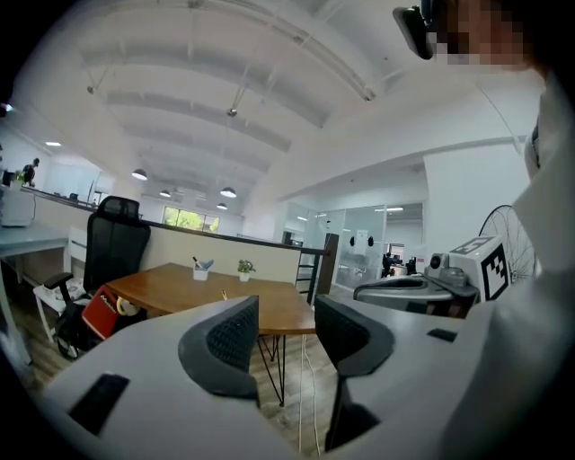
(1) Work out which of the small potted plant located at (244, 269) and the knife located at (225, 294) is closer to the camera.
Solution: the knife
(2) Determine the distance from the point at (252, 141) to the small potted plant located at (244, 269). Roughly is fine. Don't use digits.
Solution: three hundred ninety-six centimetres
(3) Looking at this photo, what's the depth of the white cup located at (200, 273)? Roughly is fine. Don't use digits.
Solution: seventy-three centimetres
